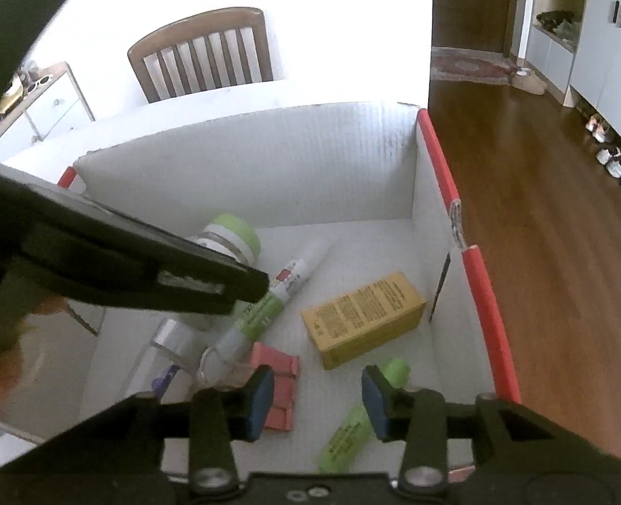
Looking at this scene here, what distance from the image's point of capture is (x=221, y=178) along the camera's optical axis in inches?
10.45

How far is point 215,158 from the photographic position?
0.251m

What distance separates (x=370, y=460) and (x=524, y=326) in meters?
1.039

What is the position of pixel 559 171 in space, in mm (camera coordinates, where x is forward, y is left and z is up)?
(1406, -1199, 431)

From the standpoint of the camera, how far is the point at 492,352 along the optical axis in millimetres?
111

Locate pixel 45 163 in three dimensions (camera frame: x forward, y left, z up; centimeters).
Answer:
(50.9, 48.4, 17.9)

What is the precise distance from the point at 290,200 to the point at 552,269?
121.6 cm

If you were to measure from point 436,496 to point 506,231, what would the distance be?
4.549ft

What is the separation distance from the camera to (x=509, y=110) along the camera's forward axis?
175.8 centimetres

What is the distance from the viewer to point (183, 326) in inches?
8.60

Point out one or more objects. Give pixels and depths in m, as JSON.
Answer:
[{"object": "green tube", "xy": [352, 436], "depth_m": 0.183}, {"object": "box", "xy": [480, 290], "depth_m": 0.126}]

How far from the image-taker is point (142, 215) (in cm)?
29.7

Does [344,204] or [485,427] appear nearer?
[485,427]

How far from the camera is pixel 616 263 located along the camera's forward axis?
1.062m

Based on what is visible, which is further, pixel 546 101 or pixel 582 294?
pixel 546 101

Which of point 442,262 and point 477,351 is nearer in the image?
point 477,351

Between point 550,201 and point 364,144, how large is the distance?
4.827ft

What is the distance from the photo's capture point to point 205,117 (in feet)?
1.526
